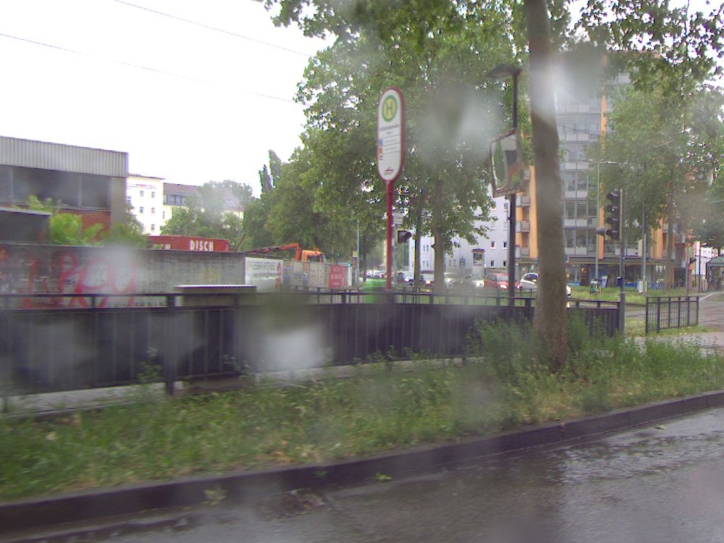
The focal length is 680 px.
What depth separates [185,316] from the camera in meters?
7.12

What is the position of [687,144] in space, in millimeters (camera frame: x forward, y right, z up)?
(50902, 25586, 9554)

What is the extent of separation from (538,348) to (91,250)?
1262 cm

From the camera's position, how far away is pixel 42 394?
6570 mm

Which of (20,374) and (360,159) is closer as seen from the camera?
(20,374)

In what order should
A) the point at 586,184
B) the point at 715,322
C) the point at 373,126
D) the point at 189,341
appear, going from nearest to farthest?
the point at 189,341
the point at 373,126
the point at 715,322
the point at 586,184

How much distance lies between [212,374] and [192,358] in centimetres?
33

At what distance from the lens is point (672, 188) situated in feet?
165

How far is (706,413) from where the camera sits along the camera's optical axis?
7108 mm

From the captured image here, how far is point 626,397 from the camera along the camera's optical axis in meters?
7.00

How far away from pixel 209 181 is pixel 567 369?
59409mm

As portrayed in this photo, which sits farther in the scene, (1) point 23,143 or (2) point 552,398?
(1) point 23,143

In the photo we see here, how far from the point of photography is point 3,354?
6.19 metres

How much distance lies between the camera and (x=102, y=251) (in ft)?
56.8

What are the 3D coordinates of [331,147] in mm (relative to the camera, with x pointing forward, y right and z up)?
(29433, -1202, 5126)

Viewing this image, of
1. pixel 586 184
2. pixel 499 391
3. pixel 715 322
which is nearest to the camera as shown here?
pixel 499 391

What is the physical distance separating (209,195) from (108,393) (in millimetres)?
59192

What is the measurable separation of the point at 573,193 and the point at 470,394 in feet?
208

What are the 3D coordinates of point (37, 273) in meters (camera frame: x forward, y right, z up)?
(16.08, -7.23, -0.04)

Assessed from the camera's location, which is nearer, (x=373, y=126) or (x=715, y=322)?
(x=373, y=126)

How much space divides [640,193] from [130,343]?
51614mm

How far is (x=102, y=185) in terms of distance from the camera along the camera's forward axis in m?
24.1

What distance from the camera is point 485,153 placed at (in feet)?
35.6
